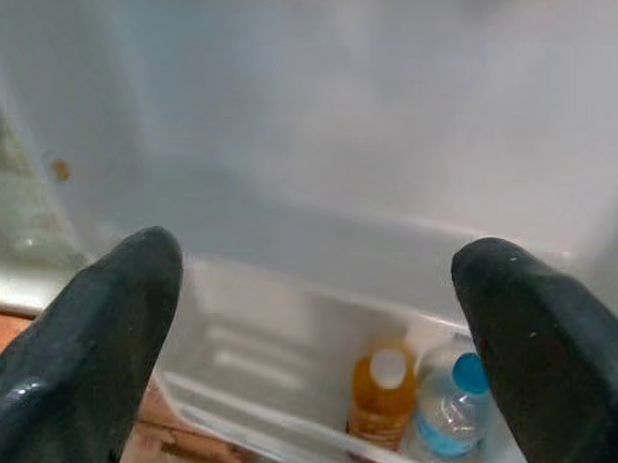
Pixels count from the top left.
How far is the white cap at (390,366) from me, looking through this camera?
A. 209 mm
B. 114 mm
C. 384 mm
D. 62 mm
C

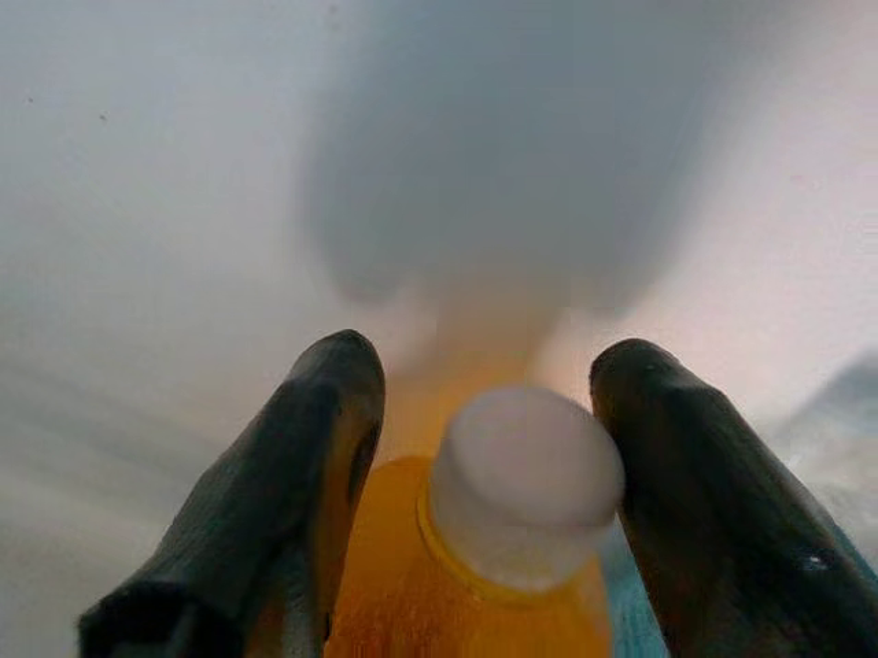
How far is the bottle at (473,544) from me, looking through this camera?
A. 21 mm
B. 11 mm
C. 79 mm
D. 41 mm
C

